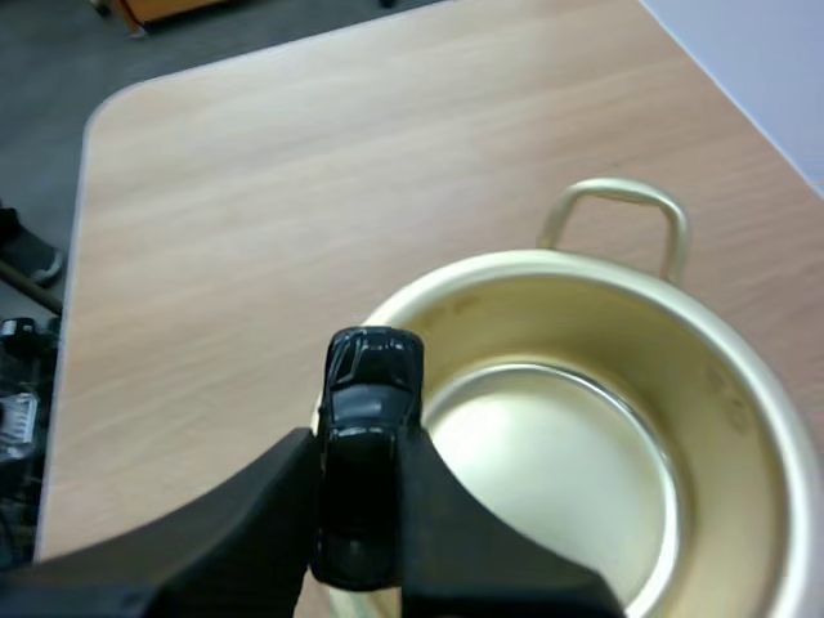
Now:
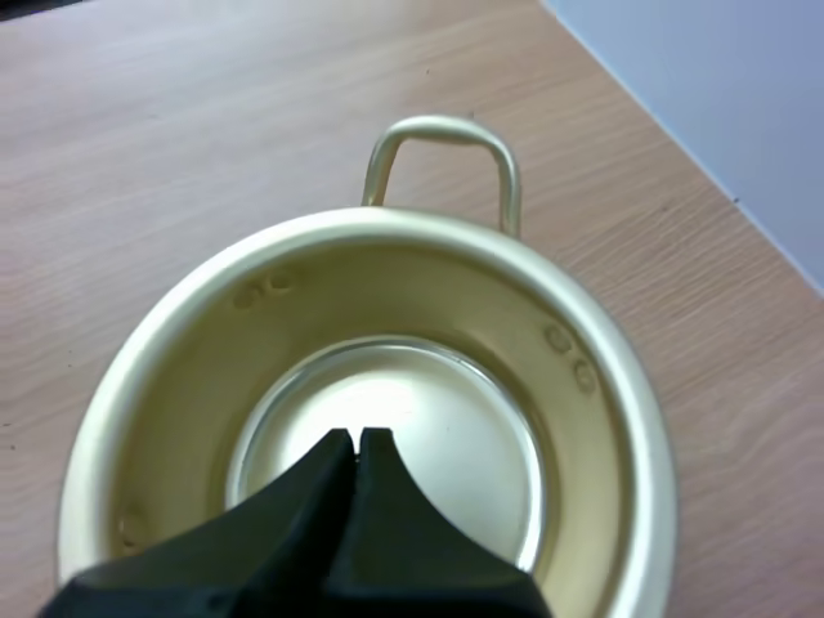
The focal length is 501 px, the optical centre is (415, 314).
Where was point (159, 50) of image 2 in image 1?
[335, 90]
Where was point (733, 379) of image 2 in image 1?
out of view
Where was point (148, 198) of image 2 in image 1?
[326, 221]
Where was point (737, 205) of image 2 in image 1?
out of view
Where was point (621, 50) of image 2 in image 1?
[776, 112]
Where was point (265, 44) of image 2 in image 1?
[428, 88]
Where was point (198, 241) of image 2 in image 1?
[368, 262]
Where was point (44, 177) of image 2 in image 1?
[241, 195]
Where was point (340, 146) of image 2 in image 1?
[495, 186]
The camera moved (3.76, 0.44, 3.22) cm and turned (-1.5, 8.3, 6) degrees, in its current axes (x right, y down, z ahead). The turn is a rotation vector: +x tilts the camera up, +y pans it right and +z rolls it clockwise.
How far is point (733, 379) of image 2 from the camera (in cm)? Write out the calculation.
Match in image 1: out of view, so can't triangulate
Depth ~ 21.4 cm
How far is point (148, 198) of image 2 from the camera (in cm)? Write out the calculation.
Match in image 1: (326, 221)
Lens distortion: small
Corrected for the turn = (326, 221) rotated by (1.5, -8.3, -6) degrees = (238, 218)
Parallax in x = 238 - 148 = 90 px
Pixels from centre = 238 - 415 = -177 px
Depth = (focal length * move right - pixels from centre * move ahead) / parallax = (501 * 3.76 - (-177) * 3.22) / 90 = (1883.76 - (-569.94)) / 90 = 2453.7 / 90 = 27.3 cm
